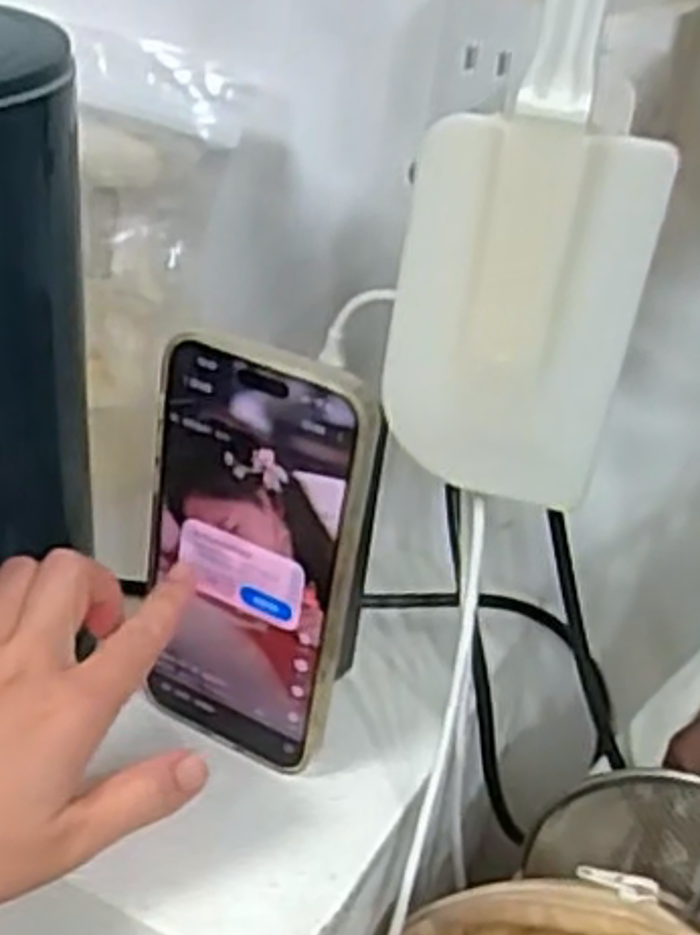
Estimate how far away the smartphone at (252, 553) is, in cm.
44.6
